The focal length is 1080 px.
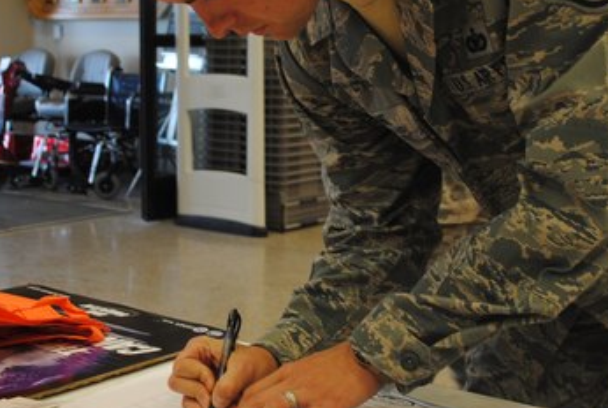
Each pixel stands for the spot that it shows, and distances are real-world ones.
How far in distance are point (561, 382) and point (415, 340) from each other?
1.84 feet

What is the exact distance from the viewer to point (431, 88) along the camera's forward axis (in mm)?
1209

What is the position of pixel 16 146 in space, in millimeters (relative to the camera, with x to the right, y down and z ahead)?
(-2364, -470, 8854)

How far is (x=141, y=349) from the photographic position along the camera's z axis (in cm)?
160

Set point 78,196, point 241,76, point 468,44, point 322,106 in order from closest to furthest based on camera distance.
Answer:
point 468,44 < point 322,106 < point 241,76 < point 78,196

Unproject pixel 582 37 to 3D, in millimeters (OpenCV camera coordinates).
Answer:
(266, -159, 1026)

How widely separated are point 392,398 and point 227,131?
5.51m

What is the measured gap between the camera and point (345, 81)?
132cm

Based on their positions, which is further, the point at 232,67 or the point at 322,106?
the point at 232,67

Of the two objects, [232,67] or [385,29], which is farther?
[232,67]

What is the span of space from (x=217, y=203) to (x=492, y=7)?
5618 mm

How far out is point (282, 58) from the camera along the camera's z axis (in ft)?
4.74

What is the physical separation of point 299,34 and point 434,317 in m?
0.44

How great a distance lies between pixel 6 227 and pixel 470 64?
591 centimetres

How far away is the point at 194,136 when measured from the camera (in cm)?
683

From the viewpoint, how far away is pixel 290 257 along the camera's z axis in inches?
229

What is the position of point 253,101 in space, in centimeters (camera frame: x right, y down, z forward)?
(-30, -62, 645)

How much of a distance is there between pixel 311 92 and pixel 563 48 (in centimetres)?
44

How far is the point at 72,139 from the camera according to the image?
8502 millimetres

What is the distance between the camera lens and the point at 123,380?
1.46 m

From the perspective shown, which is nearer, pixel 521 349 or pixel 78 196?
pixel 521 349

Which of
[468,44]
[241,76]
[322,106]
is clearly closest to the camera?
[468,44]

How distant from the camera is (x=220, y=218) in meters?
6.67
